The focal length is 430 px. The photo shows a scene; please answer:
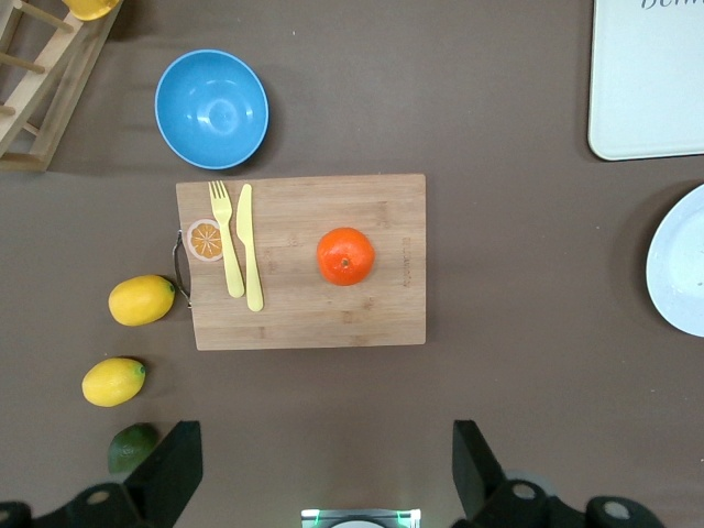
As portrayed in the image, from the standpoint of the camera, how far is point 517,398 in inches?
25.21

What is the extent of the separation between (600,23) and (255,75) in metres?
0.433

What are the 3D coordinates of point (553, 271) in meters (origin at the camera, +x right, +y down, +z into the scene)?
(0.278, 0.003, 0.596)

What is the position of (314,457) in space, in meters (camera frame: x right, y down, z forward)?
(-0.065, 0.296, 0.668)

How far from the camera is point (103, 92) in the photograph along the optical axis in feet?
1.794

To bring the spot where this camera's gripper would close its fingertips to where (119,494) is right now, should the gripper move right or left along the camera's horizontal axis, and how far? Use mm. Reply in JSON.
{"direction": "left", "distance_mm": 48}

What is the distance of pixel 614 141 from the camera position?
55.3cm

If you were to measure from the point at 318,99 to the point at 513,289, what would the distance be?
37.1 cm

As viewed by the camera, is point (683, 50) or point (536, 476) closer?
point (683, 50)

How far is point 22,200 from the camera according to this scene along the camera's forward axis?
1.901ft

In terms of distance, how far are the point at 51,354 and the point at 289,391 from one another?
1.185 feet

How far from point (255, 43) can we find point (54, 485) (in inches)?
29.39

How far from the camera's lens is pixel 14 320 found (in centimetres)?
62.0

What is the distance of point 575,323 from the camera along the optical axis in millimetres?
614

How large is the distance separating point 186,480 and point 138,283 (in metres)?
0.489

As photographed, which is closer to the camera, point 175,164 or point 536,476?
point 175,164

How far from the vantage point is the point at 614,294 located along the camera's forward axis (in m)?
0.604

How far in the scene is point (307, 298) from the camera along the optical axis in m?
0.593

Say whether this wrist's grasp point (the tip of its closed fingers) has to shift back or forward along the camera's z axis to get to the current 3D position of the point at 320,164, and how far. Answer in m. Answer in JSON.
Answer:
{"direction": "forward", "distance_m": 0.401}

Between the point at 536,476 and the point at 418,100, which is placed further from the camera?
the point at 536,476

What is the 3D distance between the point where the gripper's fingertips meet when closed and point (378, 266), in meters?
0.424

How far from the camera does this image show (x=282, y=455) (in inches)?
26.30

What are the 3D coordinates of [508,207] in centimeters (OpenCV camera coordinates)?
(20.7, -8.3, 57.6)

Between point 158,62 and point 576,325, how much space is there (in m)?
0.671

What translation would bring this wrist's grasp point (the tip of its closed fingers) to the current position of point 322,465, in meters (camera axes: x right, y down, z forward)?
(-0.042, 0.249, 0.507)
